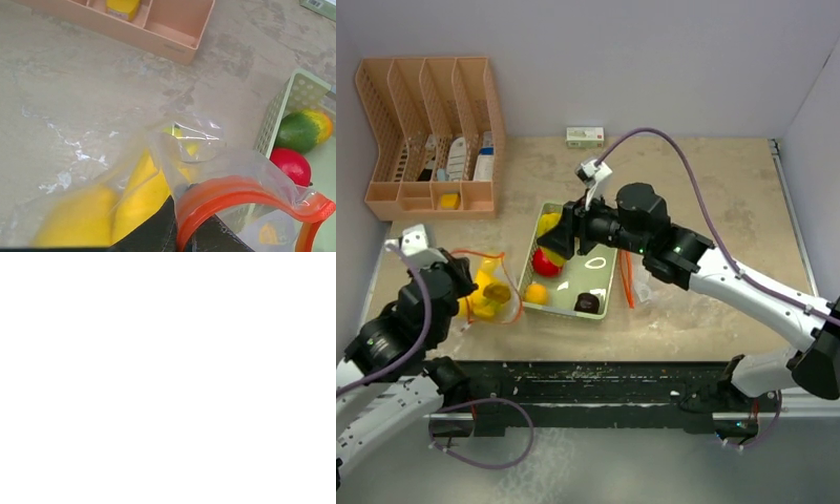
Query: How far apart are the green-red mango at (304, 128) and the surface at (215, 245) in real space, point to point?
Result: 400 millimeters.
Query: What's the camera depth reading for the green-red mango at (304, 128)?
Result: 432 millimeters.
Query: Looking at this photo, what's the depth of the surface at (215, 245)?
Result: 77 millimeters.
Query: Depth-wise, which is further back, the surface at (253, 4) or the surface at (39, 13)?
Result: The surface at (253, 4).
